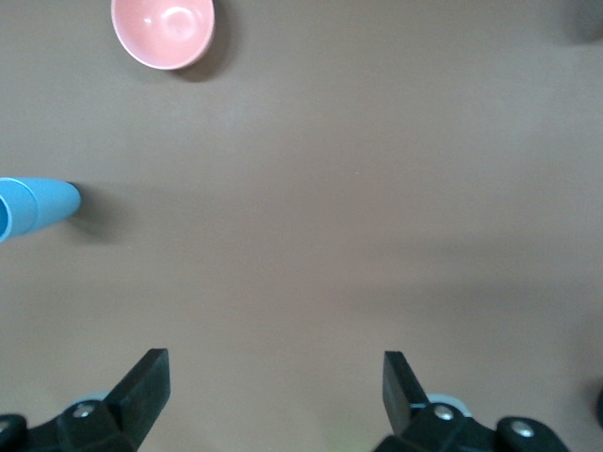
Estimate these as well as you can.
what is distance between the spot at pixel (x=194, y=188) and the spot at pixel (x=252, y=189)
(in m) Just the number.
Answer:
0.093
how far the spot at pixel (x=463, y=314) from the spot at pixel (x=366, y=417)
(in m) Just the number.
Answer:
0.251
Depth estimate for the spot at pixel (x=369, y=314), please. (in m) Just the number.
Answer:
0.598
